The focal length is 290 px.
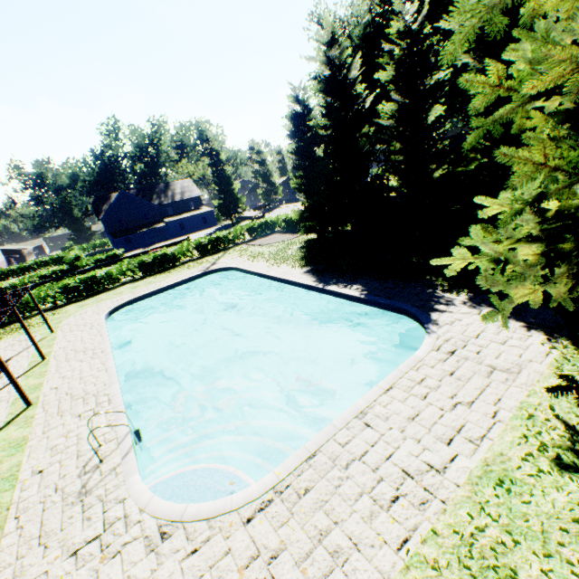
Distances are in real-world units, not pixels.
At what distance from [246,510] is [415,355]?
579 cm

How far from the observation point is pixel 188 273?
25453 mm

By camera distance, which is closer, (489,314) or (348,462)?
(489,314)

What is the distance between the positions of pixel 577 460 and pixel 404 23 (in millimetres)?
18944

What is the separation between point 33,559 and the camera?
5496mm

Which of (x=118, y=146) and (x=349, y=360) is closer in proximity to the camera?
(x=349, y=360)

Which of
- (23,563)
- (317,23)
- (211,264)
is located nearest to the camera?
(23,563)

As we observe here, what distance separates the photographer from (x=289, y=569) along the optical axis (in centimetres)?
446

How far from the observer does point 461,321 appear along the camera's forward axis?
9445 millimetres

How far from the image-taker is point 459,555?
4.14m

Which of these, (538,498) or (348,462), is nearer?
(538,498)

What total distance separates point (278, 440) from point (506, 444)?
5.46 meters

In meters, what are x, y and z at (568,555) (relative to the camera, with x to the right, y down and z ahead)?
(3.77, 3.60, 3.91)

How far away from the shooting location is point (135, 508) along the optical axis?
598cm

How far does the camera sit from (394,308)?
1156 cm

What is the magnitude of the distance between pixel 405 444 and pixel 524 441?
2101 millimetres

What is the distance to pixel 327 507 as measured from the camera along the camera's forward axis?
5.15m

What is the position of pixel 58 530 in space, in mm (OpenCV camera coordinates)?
(-4731, 4935, 5926)

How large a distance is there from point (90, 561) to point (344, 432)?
527 centimetres

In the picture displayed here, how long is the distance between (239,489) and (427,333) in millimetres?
6888

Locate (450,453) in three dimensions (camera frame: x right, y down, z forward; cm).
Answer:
(308, 315, 555)

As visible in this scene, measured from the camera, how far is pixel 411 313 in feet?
35.6

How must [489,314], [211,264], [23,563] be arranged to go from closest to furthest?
[489,314], [23,563], [211,264]
